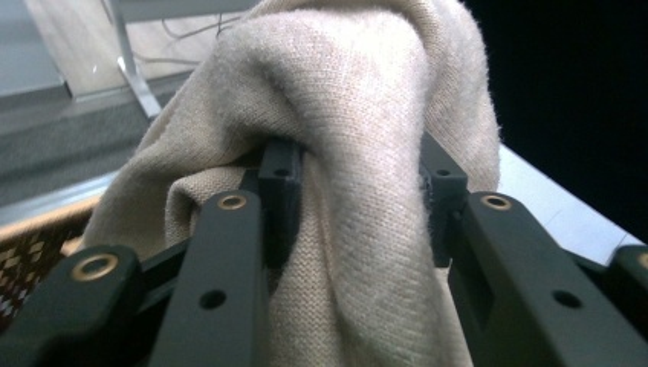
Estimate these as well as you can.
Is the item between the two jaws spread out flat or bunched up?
Bunched up
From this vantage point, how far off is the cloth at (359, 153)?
83 mm.
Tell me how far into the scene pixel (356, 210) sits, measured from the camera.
82 mm.
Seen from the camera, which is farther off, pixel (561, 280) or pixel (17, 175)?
Pixel (17, 175).
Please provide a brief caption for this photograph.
Beige knitted cloth between gripper jaws
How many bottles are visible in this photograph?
There are no bottles visible in the photograph.
